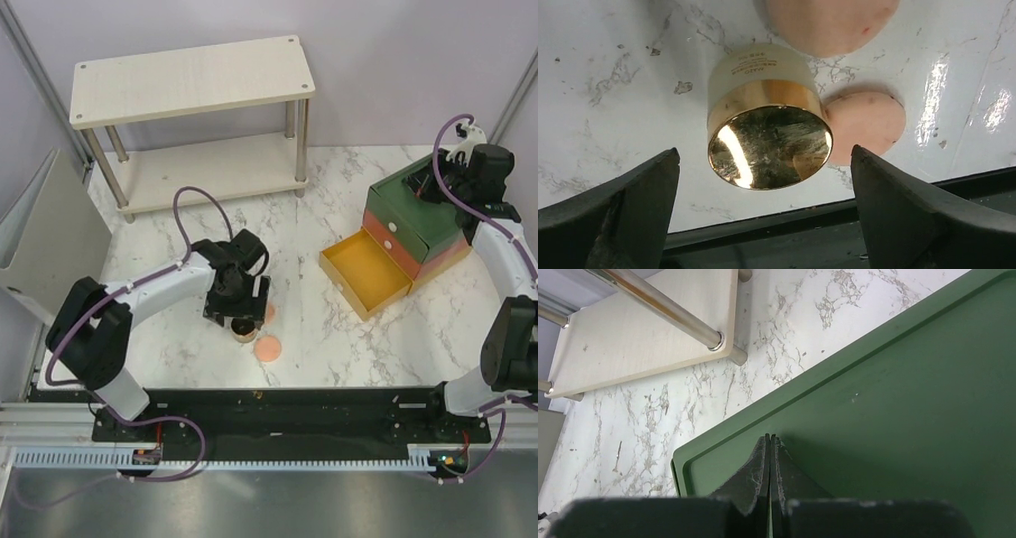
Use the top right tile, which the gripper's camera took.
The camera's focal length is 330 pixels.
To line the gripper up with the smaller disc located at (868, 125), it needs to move 6.0cm to the right.
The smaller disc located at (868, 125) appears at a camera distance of 19.0cm.
